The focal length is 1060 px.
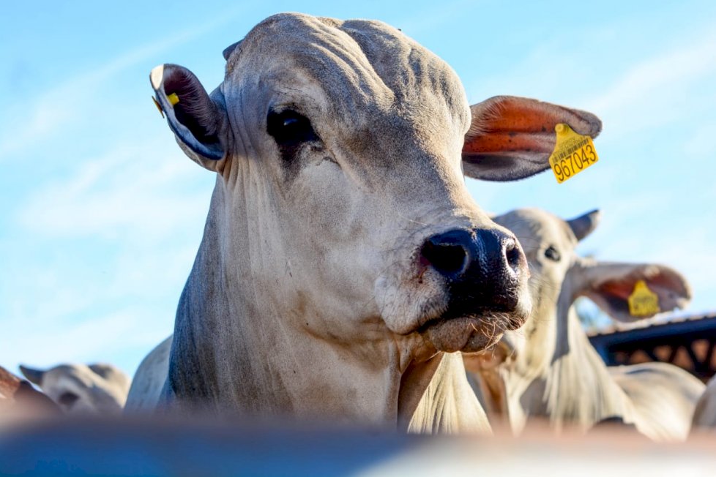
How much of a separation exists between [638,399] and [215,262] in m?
5.08

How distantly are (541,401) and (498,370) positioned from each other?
67 cm

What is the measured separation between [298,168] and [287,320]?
0.54 m

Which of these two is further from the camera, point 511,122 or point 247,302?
point 511,122

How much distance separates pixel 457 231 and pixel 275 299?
1.00m

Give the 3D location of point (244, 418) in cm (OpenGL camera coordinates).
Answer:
(-11, -17, -103)

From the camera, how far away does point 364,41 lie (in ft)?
13.1

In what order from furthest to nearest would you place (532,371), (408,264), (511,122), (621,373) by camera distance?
(621,373) > (532,371) > (511,122) > (408,264)

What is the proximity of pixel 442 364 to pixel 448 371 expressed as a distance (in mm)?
82

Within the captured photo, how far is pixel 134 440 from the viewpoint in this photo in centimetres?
88

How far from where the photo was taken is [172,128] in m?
3.69

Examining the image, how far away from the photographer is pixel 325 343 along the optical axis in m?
3.68

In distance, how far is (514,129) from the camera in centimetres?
482

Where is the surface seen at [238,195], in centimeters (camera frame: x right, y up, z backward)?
(-46, 16, -404)

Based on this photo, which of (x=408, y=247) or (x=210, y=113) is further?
(x=210, y=113)

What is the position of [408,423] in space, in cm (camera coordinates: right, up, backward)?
(17, -63, -363)

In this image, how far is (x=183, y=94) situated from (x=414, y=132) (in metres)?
0.95

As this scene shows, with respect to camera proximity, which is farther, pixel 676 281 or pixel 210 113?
pixel 676 281

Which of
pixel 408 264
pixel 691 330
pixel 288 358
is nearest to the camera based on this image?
pixel 408 264

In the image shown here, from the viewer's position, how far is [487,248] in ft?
9.77

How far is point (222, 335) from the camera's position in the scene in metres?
4.09

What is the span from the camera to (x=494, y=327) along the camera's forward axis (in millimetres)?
3123

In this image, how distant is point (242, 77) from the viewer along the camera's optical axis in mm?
4090
